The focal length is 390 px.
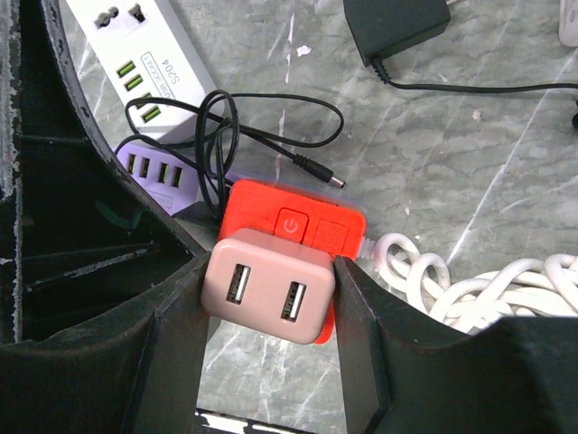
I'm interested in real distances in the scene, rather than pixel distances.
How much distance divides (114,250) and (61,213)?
21 millimetres

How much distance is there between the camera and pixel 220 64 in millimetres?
253

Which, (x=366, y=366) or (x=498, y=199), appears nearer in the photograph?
(x=366, y=366)

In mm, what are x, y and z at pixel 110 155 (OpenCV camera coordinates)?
(-50, -17, 110)

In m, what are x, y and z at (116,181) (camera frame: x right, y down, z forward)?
(-0.052, -0.011, 0.117)

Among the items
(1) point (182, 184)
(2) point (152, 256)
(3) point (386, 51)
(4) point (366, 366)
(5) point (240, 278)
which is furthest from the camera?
(1) point (182, 184)

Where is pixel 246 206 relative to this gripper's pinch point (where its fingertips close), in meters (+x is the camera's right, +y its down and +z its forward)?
(-0.013, -0.022, 0.016)

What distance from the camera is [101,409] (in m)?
0.061

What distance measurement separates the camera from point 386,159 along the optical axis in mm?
241

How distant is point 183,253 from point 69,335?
0.247ft

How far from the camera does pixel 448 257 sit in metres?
0.241

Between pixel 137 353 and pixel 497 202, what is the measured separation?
223mm

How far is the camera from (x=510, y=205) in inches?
9.09

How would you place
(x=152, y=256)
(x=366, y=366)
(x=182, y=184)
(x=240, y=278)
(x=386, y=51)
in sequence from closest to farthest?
(x=366, y=366) < (x=240, y=278) < (x=152, y=256) < (x=386, y=51) < (x=182, y=184)

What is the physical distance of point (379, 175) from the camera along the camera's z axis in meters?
0.243

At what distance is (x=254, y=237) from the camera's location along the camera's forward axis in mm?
136

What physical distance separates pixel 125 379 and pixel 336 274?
0.242 feet

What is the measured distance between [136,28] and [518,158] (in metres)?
0.237

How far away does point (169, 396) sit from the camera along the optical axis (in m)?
0.091

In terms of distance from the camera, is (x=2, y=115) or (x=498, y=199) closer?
(x=2, y=115)

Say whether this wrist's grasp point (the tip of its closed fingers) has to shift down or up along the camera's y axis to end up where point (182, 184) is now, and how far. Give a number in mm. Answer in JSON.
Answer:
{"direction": "up", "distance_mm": 37}

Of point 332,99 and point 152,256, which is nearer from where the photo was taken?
point 152,256

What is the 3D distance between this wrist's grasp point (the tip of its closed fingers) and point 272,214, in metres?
0.024

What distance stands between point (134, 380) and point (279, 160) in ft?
0.641

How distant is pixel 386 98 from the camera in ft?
0.776

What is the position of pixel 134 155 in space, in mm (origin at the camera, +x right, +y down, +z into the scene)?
(-95, -38, 240)

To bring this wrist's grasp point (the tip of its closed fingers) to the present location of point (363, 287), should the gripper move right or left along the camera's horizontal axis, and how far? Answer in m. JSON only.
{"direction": "right", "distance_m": 0.025}
